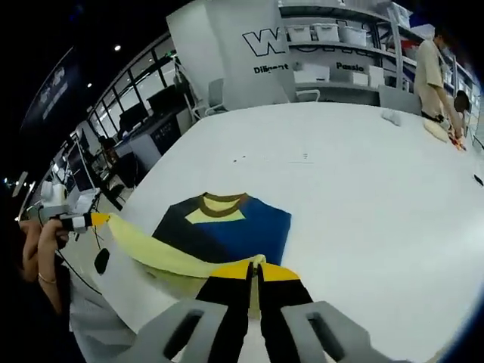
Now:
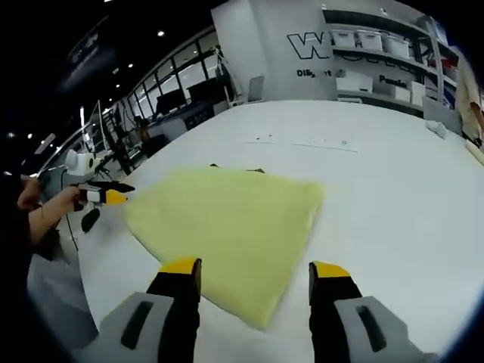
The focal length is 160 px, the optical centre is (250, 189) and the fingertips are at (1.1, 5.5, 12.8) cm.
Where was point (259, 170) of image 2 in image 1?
[244, 194]
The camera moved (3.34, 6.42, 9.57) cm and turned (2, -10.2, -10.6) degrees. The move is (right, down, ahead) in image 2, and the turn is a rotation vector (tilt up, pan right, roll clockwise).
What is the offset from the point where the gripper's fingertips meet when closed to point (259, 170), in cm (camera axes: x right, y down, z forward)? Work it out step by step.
Match in image 1: (244, 194)
Lens distortion: small
Without the rotation = (244, 194) rotated by (-2, 10.2, 10.6) degrees = (271, 201)
Disparity in y = 201 - 170 = 31 px
Pixels from centre = 201 - 189 = 12 px
Depth = (focal length * move down - pixels from centre * move ahead) / disparity = (160 * 6.42 - 12 * 9.57) / 31 = (1027.2 - 114.84) / 31 = 912.36 / 31 = 29.4 cm
Right of the camera: about 1.5 cm
Down from the camera: about -3.5 cm
Offset = (right, down, depth) - fingertips = (1.5, -3.5, 29.4) - (1.1, 5.5, 12.8) = (0.4, -9.0, 16.6) cm
Between the fingers? no
